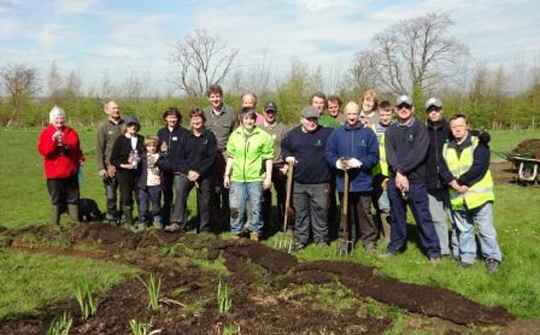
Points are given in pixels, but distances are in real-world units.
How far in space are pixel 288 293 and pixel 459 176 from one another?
2.73 meters

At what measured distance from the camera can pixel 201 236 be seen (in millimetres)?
7629

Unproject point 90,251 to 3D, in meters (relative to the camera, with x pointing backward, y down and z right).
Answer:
(-7.31, 1.28, -2.72)

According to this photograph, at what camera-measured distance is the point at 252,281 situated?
19.6 feet

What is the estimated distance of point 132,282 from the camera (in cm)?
593

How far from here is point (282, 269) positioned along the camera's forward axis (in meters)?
6.26

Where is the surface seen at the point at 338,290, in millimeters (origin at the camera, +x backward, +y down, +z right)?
(-5500, 1410, 789)

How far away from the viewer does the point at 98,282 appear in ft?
19.4

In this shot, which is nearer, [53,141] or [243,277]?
[243,277]

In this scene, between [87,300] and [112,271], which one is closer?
[87,300]

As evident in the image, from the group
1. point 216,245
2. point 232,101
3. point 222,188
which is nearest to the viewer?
point 216,245

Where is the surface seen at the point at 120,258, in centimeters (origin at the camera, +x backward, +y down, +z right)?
(-693, 131, -216)

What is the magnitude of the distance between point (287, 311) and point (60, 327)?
2.18 metres

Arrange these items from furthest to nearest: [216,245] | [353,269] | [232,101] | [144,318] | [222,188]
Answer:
[232,101], [222,188], [216,245], [353,269], [144,318]

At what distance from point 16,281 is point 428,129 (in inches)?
225

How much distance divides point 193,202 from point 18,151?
53.3ft

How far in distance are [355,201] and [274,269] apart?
5.89ft

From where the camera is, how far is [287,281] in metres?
5.77

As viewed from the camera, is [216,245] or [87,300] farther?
[216,245]

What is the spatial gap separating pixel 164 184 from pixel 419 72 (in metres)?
54.6

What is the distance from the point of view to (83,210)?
9328 millimetres

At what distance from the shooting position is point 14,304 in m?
5.20

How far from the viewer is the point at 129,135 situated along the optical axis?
8.40m
